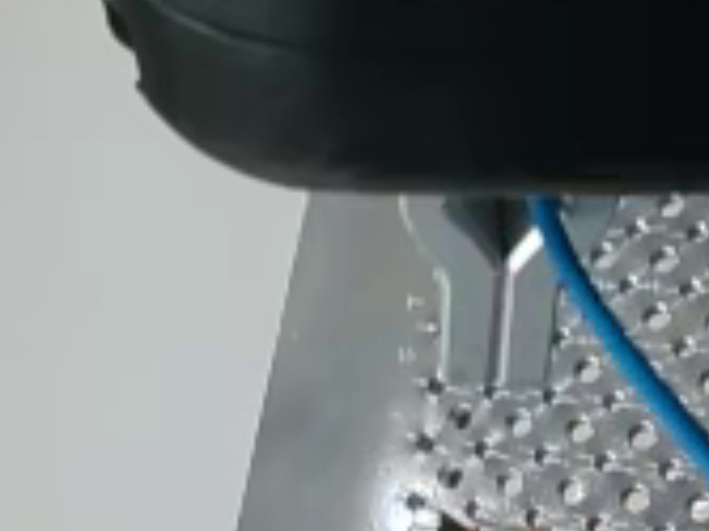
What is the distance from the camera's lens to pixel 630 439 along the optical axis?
0.400 m

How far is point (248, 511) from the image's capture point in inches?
17.08

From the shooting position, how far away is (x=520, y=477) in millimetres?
405

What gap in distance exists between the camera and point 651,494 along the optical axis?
1.281ft

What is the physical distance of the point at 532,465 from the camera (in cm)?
40.4

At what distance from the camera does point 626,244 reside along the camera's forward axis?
1.398 feet

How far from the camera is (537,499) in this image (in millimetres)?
399

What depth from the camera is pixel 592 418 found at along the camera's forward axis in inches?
15.96

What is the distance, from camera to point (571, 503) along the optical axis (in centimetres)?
39.8
